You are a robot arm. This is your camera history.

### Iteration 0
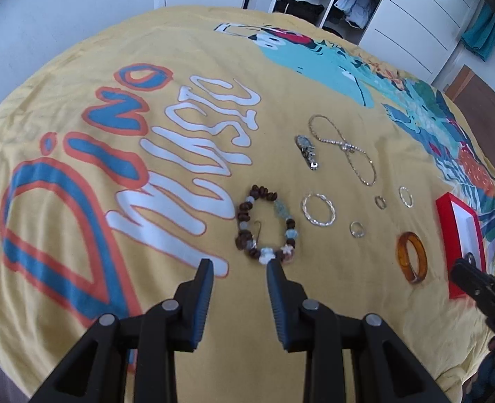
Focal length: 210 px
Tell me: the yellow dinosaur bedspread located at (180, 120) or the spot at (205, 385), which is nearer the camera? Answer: spot at (205, 385)
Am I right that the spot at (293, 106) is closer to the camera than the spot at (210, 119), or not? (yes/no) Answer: No
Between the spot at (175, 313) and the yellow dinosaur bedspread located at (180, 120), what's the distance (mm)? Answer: 216

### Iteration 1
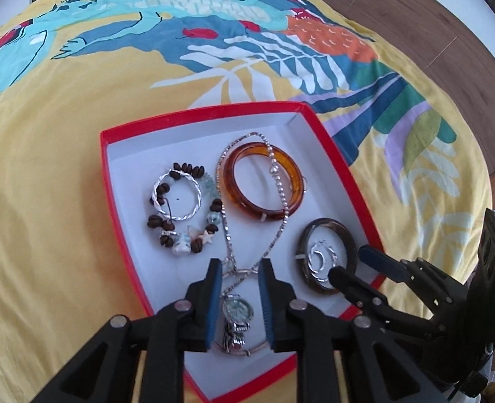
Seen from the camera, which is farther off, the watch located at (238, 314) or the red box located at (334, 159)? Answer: red box
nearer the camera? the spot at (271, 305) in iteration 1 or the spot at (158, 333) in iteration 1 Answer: spot at (158, 333) in iteration 1
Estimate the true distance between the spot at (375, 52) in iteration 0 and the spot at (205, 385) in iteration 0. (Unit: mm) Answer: 1818
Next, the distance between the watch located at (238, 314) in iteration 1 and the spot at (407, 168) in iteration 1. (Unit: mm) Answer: 367
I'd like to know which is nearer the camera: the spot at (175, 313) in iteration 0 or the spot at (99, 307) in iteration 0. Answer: spot at (175, 313) in iteration 0
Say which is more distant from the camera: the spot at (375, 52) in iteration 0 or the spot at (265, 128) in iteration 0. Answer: spot at (375, 52) in iteration 0
